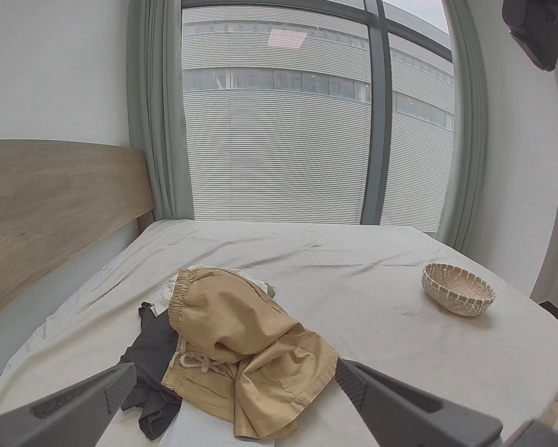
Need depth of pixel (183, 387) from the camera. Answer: The depth is 242 millimetres.
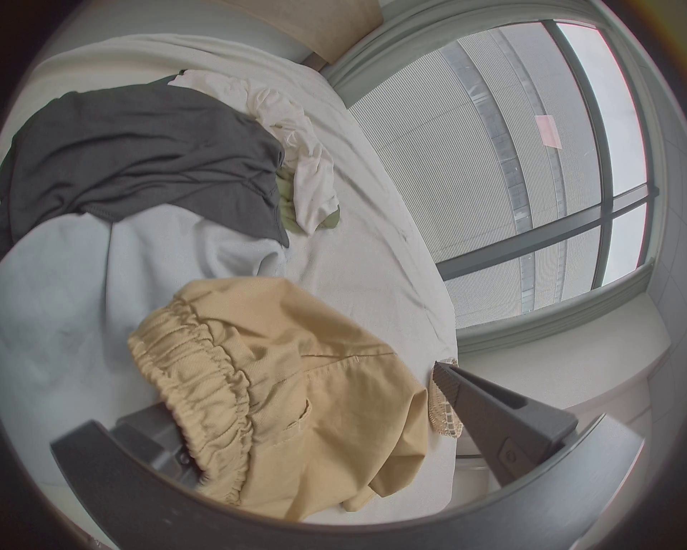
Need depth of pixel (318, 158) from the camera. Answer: The depth is 269 millimetres.
